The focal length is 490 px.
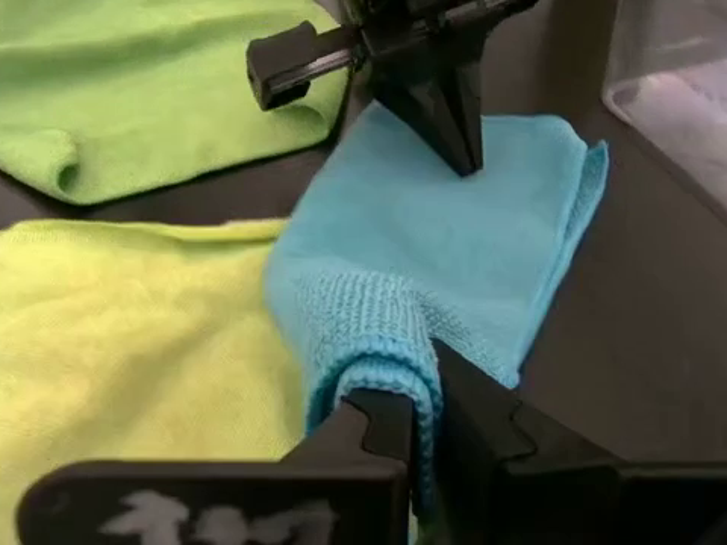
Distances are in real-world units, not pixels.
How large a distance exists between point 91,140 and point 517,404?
0.330m

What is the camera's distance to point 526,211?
0.248 metres

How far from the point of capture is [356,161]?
0.897ft

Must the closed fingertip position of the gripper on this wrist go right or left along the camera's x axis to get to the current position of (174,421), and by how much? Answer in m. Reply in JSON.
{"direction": "left", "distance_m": 0.084}

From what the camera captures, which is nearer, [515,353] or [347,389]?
[347,389]

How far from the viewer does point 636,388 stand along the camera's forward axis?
192 millimetres

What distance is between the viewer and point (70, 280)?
0.793 feet

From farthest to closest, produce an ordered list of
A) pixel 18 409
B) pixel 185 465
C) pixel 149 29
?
pixel 149 29, pixel 18 409, pixel 185 465

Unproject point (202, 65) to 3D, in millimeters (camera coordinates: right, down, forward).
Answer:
(-124, -159, 375)

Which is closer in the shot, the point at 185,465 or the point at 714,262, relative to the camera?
the point at 185,465

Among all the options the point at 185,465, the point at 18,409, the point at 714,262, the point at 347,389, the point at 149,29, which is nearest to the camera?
the point at 185,465

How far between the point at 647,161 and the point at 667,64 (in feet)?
0.408

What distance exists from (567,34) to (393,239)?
0.278m

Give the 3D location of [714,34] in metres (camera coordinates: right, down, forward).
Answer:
(0.277, -0.188, 0.380)

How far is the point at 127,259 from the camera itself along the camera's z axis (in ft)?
0.816

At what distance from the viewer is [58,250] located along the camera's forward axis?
252mm

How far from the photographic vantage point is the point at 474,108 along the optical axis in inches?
10.57

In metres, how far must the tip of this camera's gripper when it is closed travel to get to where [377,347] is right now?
0.025

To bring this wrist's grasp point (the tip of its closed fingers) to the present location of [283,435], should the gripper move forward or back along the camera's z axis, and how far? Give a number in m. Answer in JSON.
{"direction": "forward", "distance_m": 0.075}

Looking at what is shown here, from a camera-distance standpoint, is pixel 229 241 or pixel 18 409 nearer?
pixel 18 409

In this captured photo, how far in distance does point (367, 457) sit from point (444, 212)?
202 mm

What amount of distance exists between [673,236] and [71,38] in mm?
428

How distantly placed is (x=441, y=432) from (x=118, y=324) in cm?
17.9

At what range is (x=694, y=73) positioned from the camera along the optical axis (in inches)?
13.48

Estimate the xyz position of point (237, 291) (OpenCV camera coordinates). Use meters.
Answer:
(-0.060, 0.009, 0.232)

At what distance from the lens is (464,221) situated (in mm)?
244

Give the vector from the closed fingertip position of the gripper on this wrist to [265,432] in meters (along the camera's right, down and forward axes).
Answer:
(-0.048, 0.041, 0.074)
